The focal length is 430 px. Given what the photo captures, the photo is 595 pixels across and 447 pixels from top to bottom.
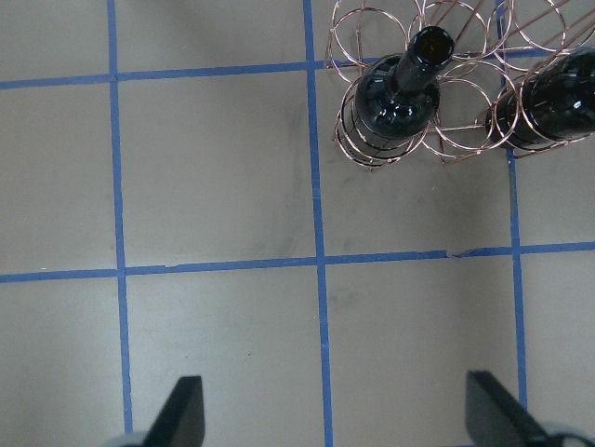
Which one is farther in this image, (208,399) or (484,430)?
(208,399)

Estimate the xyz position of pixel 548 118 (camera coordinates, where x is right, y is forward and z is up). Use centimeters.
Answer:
(22.2, 38.7, 9.2)

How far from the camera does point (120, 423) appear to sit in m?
0.524

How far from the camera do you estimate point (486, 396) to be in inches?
5.06

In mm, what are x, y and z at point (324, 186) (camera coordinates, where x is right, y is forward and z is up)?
(26, 522, 41)

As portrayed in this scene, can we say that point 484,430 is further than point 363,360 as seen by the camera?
No

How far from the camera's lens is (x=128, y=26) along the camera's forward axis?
52.4 centimetres

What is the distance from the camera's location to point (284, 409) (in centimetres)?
52.2

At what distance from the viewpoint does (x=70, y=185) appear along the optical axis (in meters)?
0.525

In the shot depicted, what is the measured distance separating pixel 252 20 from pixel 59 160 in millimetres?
291

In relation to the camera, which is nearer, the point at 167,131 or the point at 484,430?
the point at 484,430

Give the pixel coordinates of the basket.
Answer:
[446, 111]

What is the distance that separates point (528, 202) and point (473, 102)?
13.7 centimetres

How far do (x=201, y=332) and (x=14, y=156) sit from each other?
1.035 ft

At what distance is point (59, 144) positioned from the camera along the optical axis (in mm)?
525

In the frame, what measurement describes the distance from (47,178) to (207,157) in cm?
19.8

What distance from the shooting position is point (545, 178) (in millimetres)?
519

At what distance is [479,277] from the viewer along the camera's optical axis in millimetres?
519
